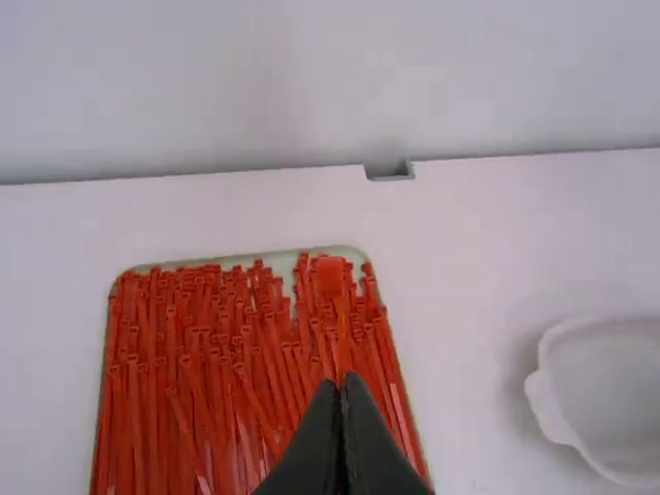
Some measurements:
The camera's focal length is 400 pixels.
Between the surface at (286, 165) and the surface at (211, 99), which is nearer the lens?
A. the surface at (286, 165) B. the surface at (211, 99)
B

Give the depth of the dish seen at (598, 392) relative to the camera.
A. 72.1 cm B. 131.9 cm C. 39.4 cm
C

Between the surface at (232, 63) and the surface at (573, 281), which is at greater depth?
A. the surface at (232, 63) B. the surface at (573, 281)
B

